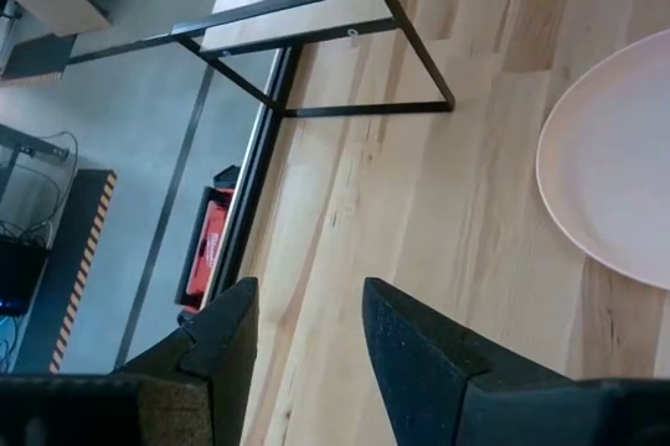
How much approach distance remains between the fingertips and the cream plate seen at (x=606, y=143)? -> ~0.205 m
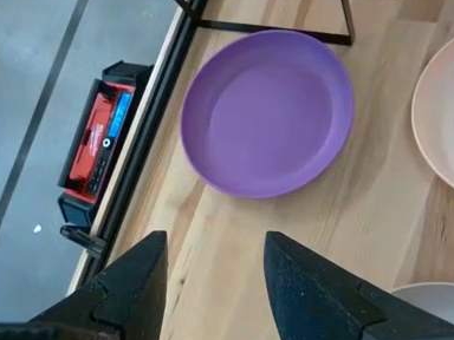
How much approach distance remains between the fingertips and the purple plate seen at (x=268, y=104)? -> ~0.356 m
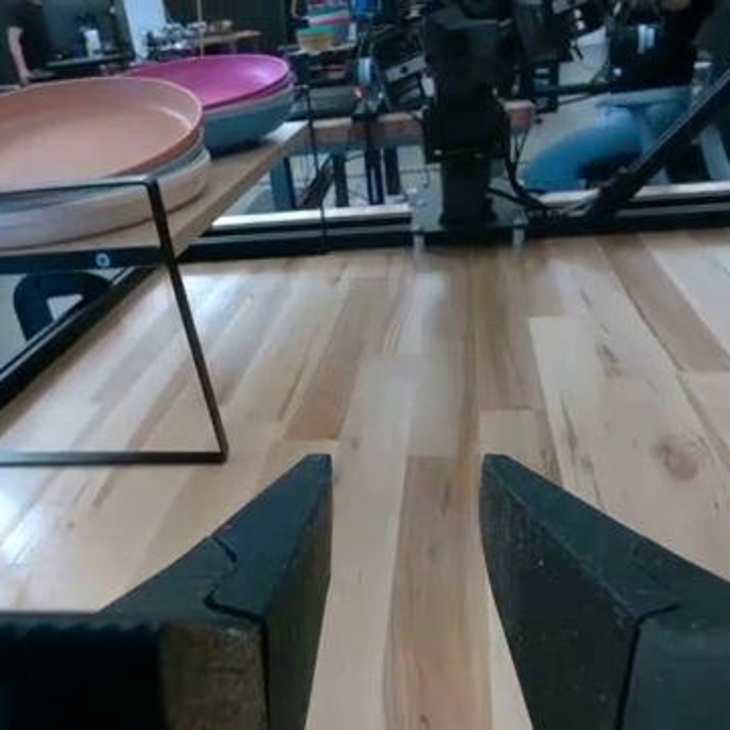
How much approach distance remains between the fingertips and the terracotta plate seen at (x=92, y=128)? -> ~0.382 m
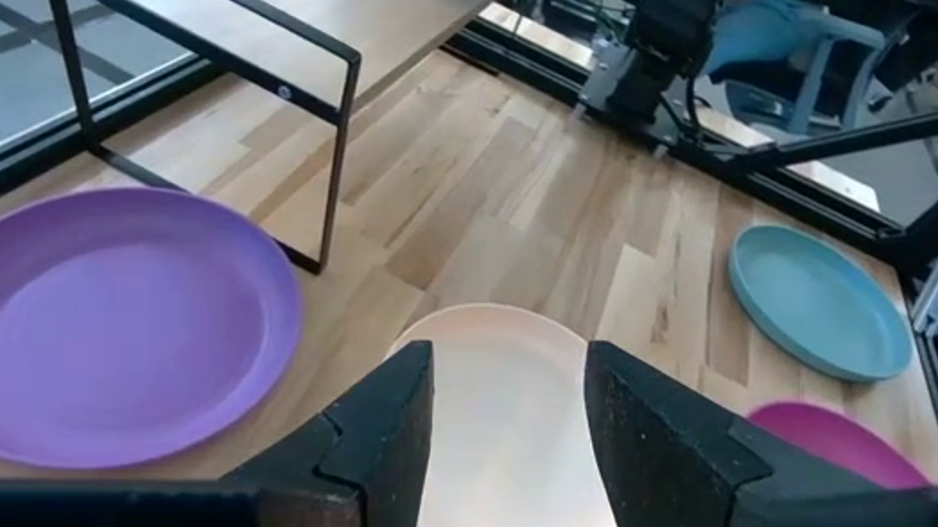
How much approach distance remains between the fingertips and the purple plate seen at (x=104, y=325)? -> ~0.216 m
